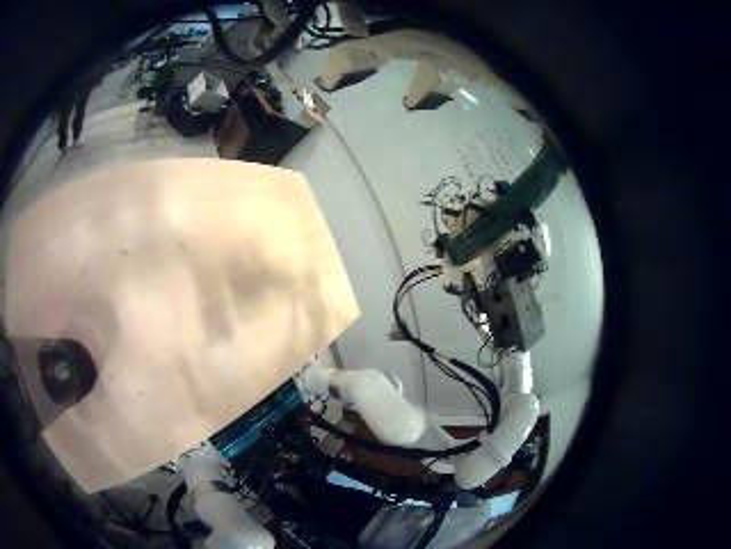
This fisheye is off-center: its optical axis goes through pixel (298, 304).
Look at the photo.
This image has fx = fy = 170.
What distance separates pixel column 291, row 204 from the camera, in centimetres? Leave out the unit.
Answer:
62.2
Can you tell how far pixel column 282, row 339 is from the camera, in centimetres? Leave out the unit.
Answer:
49.7
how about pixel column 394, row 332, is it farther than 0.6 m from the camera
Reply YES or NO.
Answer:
NO
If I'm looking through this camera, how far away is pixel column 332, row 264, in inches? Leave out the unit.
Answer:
28.6
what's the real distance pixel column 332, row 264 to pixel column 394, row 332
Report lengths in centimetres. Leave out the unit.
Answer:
44.4
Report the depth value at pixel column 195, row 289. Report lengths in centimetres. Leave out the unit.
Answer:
36.2
